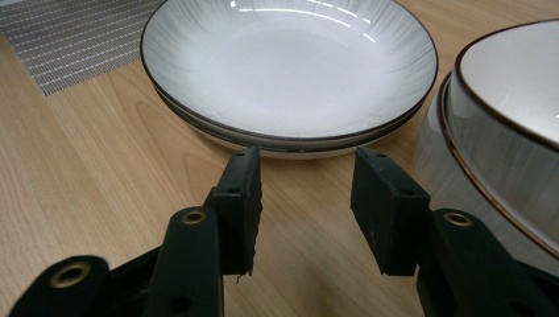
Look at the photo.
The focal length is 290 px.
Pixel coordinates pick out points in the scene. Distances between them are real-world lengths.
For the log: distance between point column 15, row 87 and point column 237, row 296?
21.2 centimeters

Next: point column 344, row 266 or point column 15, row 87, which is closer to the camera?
point column 344, row 266

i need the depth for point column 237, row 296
12.4 centimeters

